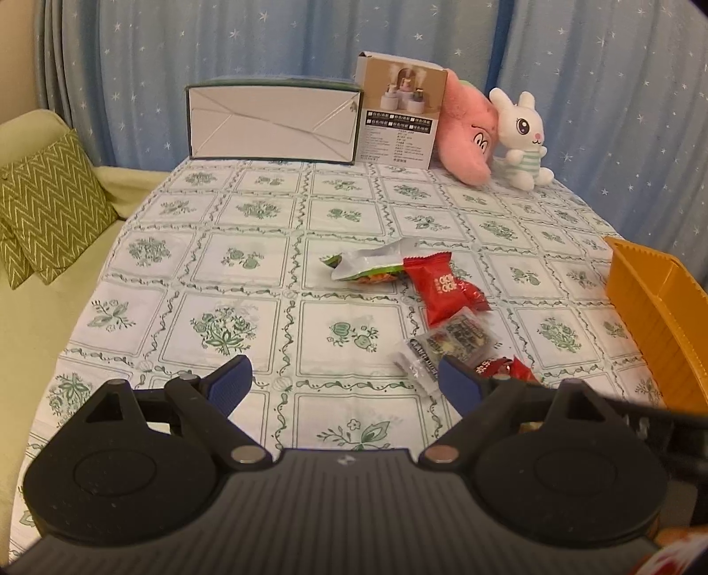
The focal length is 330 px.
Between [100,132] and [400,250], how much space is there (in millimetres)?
1203

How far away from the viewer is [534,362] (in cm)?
24.0

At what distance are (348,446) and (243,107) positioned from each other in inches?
18.21

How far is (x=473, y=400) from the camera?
0.099 metres

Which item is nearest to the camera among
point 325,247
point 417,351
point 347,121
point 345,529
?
point 345,529

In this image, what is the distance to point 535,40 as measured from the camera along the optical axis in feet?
1.651

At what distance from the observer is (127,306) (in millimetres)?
234

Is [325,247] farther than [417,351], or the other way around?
[325,247]

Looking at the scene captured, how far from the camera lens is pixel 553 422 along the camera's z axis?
6.3cm

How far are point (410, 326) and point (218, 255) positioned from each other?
0.187 m

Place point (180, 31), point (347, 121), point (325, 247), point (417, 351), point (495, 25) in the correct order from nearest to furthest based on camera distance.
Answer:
point (417, 351) → point (325, 247) → point (347, 121) → point (495, 25) → point (180, 31)

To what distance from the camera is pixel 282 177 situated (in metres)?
0.442

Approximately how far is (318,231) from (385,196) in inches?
5.21

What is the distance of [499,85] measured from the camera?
0.598 m

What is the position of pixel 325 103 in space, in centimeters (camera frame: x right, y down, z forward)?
(-2.9, -26.0, 43.9)

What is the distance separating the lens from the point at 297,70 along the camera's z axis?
2.338 ft

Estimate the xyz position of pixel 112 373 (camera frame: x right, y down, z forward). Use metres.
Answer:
(-0.166, 0.066, 0.186)

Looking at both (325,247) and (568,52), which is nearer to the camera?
(325,247)

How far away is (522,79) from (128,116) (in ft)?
3.820

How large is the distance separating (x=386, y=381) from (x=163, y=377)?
0.507ft

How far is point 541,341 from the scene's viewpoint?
0.259 metres

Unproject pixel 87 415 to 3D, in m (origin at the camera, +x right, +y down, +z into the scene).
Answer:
(-0.068, 0.036, 0.062)
